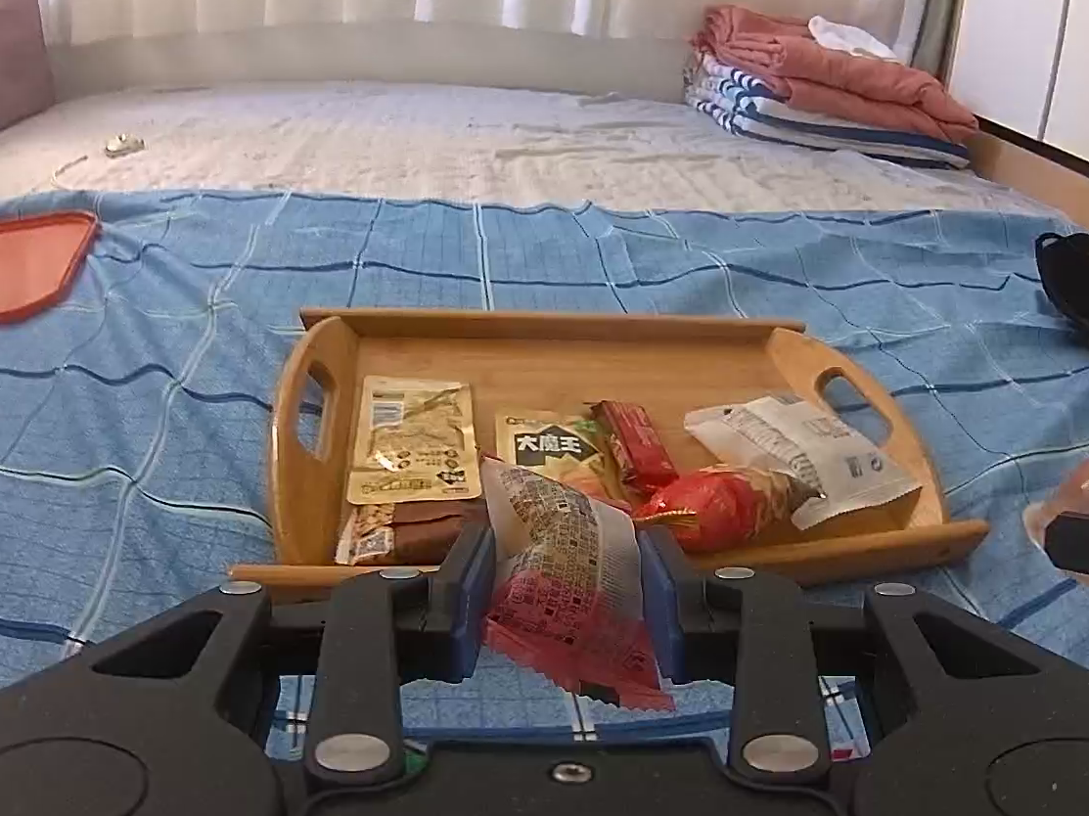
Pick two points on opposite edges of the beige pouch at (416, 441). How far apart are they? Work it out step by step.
Real size ≈ 6.7 cm
Edge pixels: (354, 441), (475, 441)
Size in the image = 475 - 354 = 121 px
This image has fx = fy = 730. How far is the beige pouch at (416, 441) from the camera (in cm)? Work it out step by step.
Distance from the camera = focal length * real size / size in the image = 730 * 6.7 / 121 = 40.4 cm
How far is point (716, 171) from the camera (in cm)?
110.2
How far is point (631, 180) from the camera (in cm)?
98.9
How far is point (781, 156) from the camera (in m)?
1.257
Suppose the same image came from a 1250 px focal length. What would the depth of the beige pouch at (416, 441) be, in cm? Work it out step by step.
Distance from the camera = focal length * real size / size in the image = 1250 * 6.7 / 121 = 69.2 cm
